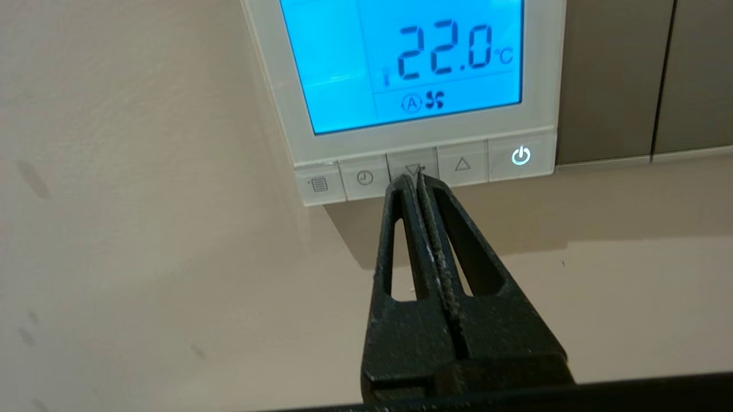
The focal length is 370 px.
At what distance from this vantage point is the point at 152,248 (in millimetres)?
154

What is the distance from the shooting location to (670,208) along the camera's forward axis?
0.444 ft

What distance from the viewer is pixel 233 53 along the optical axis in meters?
0.117

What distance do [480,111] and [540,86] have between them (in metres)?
0.017

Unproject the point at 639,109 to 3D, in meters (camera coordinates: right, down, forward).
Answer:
(0.077, -0.028, 0.104)

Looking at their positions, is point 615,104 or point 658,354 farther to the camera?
point 658,354

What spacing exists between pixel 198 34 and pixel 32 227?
0.367ft

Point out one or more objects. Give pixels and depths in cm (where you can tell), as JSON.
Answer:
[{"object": "down-arrow button", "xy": [412, 166]}, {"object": "lit power key", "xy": [520, 155], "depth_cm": 11.2}]

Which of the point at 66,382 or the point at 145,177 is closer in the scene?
the point at 145,177

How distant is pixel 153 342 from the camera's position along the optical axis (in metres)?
0.180

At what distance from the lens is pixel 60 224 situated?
0.151 metres

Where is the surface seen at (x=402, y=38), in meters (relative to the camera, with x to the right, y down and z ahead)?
(0.009, -0.045, 0.099)

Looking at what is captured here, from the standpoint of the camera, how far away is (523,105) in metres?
0.105

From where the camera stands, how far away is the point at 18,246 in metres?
0.157

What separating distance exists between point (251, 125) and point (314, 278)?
0.222 feet

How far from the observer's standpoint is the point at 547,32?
0.095m

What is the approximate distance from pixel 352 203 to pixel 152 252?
0.287ft
